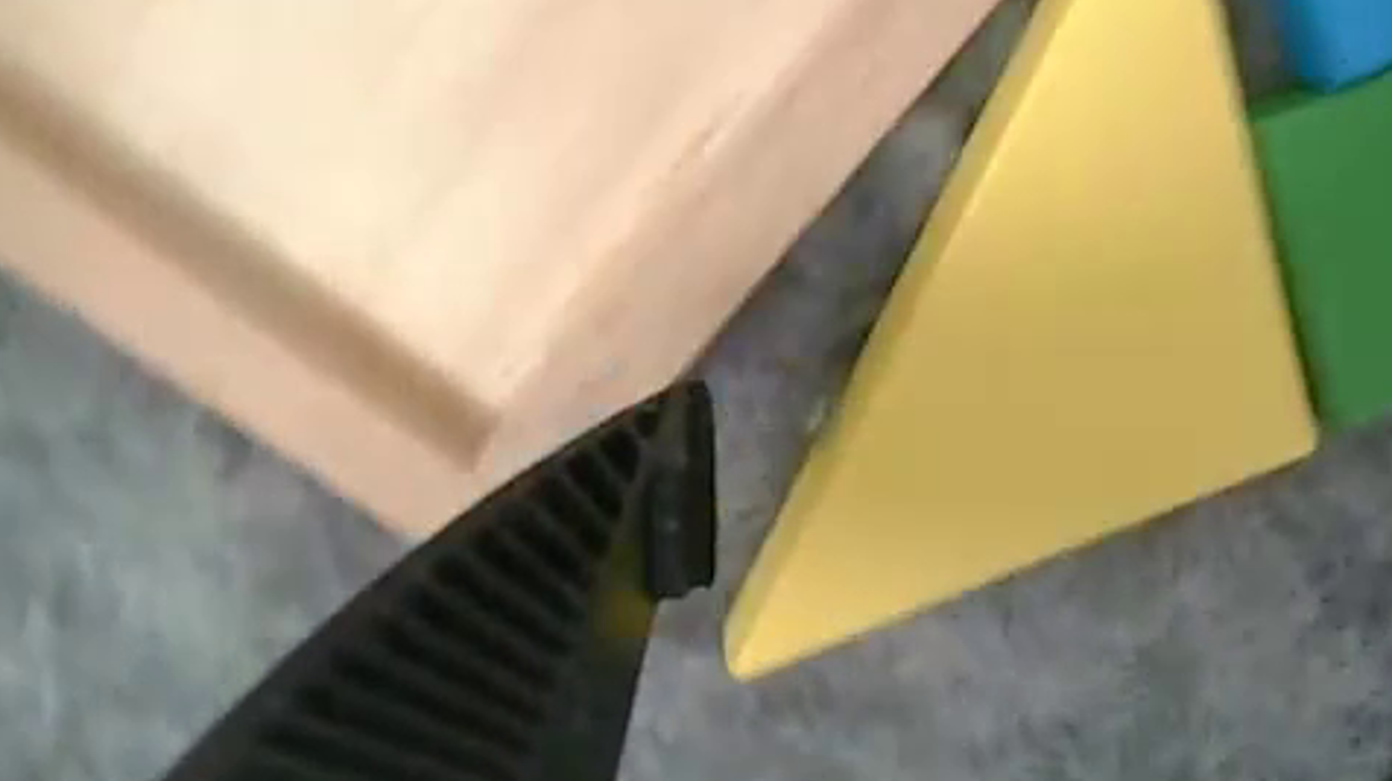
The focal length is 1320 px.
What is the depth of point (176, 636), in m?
0.14
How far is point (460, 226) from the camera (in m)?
0.14
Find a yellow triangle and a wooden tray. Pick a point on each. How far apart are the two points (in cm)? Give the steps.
Yellow triangle: at (1077, 370), depth: about 13.7 cm
Wooden tray: at (396, 33), depth: about 13.0 cm
Gap across the image: about 7.6 cm
Depth gap = 13.7 - 13.0 = 0.7 cm
Distance = sqrt(gap across the image^2 + depth gap^2) = sqrt(7.6^2 + 0.7^2) = 7.6 cm
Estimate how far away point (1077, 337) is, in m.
0.14
